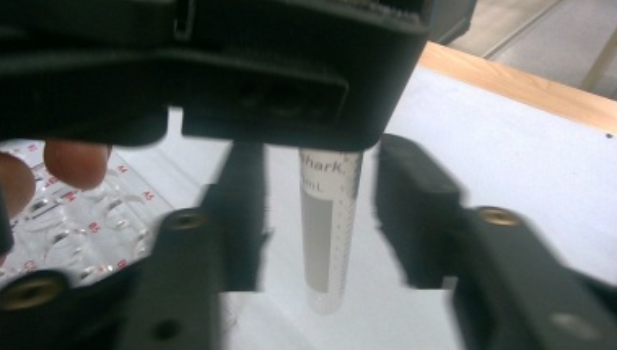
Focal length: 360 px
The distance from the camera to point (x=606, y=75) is 1.30 meters.
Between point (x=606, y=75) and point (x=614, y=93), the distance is 0.08 meters.
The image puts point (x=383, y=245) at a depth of 0.22 meters.
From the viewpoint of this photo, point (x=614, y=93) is 1.32 meters away.
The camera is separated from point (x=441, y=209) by 0.07 meters.
